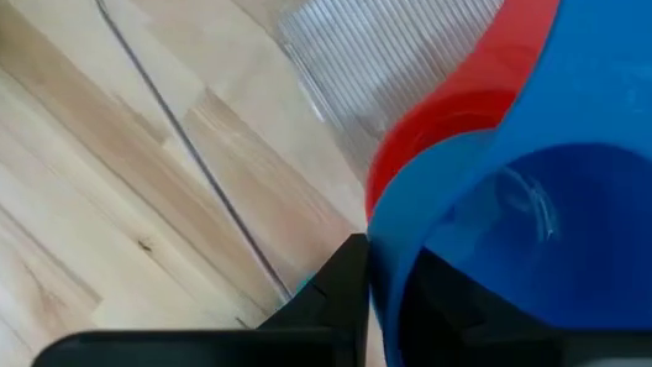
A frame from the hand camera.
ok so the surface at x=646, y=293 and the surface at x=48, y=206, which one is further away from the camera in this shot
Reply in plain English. In this photo, of the surface at x=646, y=293 and the surface at x=48, y=206, the more distant one is the surface at x=48, y=206.
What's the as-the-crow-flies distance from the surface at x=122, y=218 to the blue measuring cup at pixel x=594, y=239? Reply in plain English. The direct distance between the surface at x=122, y=218 and the blue measuring cup at pixel x=594, y=239 works out to 9.6 inches.
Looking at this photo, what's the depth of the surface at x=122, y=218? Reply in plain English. The photo places the surface at x=122, y=218 at a depth of 9.8 inches.
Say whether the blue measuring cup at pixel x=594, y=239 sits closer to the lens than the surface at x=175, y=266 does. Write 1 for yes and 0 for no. 1
